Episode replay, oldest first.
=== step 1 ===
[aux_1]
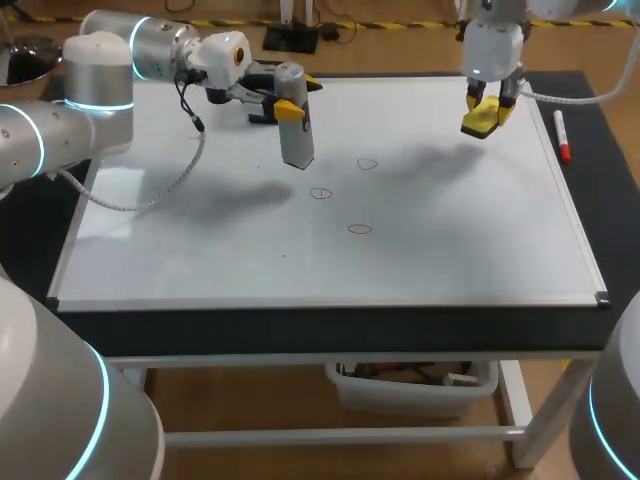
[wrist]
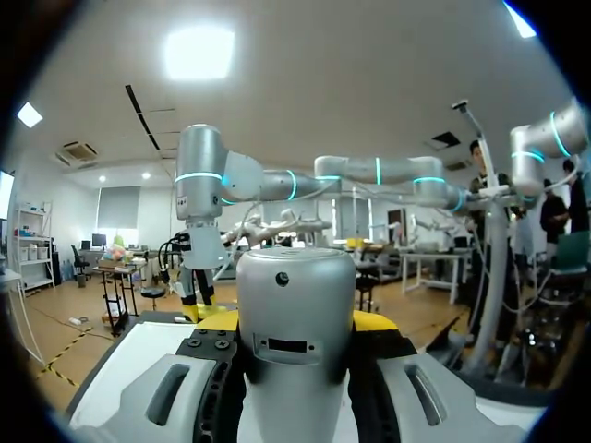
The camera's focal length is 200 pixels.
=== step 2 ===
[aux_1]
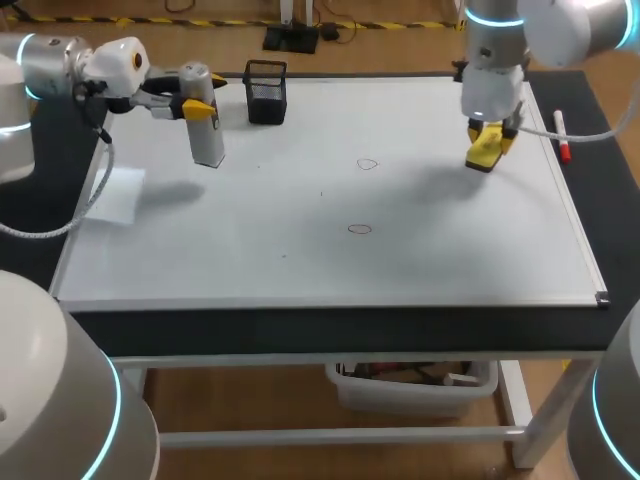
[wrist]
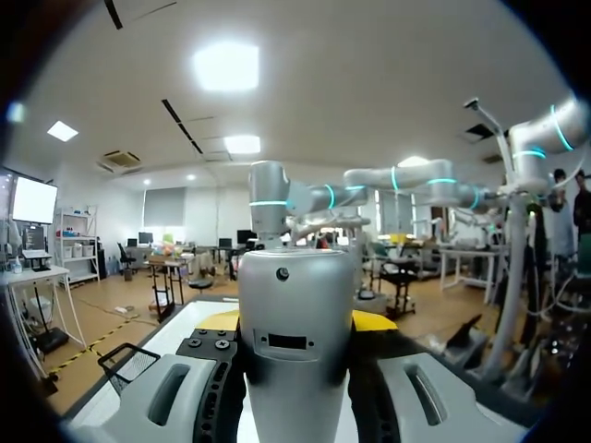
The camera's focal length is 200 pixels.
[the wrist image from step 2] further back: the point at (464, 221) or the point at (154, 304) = the point at (464, 221)
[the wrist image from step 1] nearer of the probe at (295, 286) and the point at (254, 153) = the probe at (295, 286)
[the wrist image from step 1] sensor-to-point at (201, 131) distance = 0.31 metres
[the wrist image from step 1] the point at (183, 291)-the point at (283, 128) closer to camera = the point at (183, 291)
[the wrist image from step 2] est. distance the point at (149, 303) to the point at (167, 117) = 2.71 metres
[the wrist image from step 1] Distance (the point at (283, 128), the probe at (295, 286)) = 2.99 metres
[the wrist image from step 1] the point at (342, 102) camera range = 2.01 metres
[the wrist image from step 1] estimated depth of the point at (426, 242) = 3.54 metres
